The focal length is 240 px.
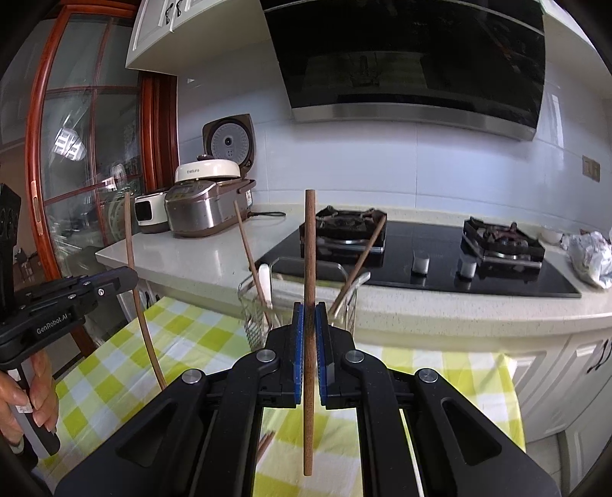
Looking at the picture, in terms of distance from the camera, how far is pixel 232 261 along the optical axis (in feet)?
1.772

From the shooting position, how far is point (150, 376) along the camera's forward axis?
31.2cm

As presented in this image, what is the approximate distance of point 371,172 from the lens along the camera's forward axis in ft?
2.709

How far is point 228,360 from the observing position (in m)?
0.371

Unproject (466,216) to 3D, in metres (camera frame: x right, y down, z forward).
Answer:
(0.604, -0.139, 0.744)

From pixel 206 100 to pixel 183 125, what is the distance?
20.1cm

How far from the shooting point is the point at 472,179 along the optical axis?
0.693 metres

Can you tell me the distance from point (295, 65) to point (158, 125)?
0.884 metres

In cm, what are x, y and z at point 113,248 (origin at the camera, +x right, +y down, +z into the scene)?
(-79.4, -1.8, 72.3)

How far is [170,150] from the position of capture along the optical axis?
40.33 inches

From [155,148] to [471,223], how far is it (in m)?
1.474

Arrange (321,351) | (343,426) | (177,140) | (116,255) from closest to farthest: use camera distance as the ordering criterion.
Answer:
(321,351)
(343,426)
(116,255)
(177,140)

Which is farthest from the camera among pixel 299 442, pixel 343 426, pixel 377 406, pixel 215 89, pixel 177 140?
pixel 177 140

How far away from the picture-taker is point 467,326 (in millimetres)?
295

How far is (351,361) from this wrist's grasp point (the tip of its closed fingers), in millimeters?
54

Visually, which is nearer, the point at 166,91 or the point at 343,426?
the point at 343,426

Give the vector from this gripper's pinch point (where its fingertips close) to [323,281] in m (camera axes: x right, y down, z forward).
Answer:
(0.022, 0.006, 0.211)

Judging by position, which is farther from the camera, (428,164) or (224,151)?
(224,151)

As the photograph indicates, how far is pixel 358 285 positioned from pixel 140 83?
145.7 cm

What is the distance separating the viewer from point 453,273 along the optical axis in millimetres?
412

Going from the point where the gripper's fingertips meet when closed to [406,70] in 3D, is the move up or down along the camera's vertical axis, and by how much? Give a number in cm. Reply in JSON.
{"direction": "up", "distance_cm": 58.1}

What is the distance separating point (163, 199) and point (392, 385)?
0.983m

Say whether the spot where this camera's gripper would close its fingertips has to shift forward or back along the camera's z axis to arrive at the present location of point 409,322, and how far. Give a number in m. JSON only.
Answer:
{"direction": "forward", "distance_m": 0.198}

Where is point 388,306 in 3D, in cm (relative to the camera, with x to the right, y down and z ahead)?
(12.7, 8.4, 34.6)

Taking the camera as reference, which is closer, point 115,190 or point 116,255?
point 116,255

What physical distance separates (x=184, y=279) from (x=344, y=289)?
14.23 inches

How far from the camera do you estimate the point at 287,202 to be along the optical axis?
984 mm
